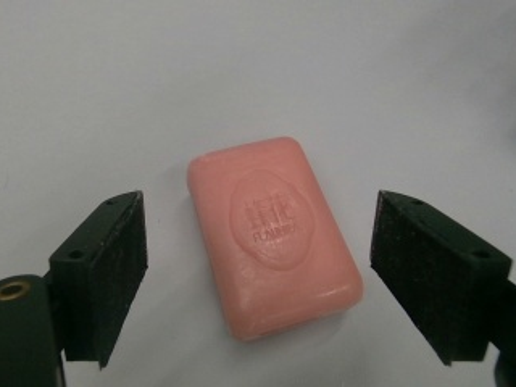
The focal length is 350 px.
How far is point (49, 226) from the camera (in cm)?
16.4
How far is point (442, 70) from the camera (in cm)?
21.2
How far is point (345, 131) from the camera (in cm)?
19.0
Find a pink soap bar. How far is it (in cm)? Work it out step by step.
Position in the image: (286, 270)
Edge pixels: (242, 146), (301, 322)
Size in the image = √((301 - 242)² + (322 - 146)²) = 186 px
Physical size ≈ 7.4 cm
Depth = focal length × physical size / size in the image = 350 × 7.4 / 186 = 13.9 cm
